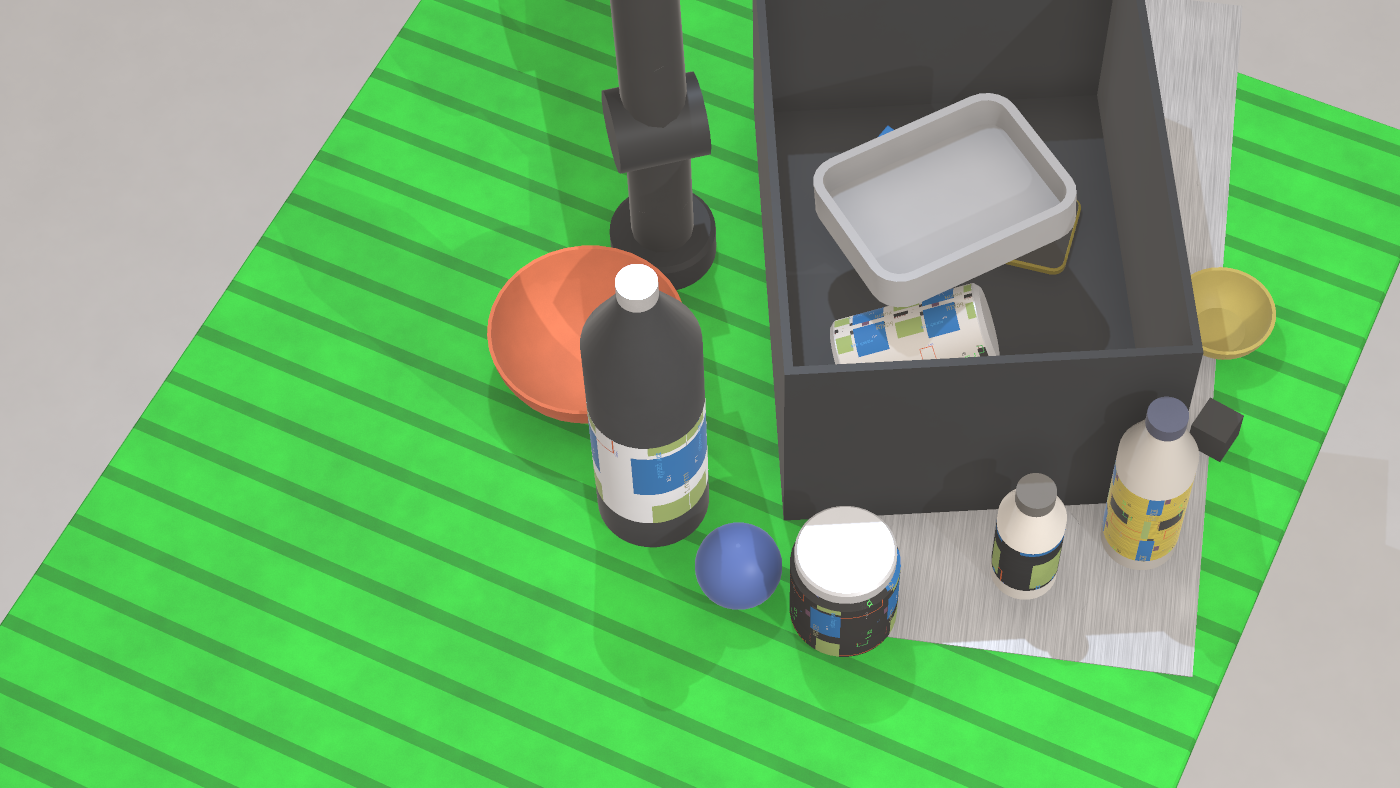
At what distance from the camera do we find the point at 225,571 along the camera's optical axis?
85.15 inches

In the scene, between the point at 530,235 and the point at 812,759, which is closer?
the point at 812,759

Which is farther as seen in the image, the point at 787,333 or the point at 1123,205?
the point at 1123,205

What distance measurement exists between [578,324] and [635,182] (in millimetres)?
140

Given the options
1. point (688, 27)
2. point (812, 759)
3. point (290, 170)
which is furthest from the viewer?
point (290, 170)

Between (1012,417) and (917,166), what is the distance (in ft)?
0.88

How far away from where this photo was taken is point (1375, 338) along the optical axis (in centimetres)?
305.0

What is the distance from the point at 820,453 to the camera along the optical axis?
2.08m

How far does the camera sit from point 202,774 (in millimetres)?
2076

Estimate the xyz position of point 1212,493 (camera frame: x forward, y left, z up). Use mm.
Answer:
(2178, -402, -78)

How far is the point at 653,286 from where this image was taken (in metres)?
1.92

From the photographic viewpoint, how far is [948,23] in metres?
2.28

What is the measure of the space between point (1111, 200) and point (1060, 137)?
0.08 meters

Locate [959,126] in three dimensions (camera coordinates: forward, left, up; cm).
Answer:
(223.2, -20.8, 21.5)

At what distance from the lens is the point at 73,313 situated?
10.190 ft

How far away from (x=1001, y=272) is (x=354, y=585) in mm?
587

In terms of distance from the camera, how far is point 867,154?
7.228 feet
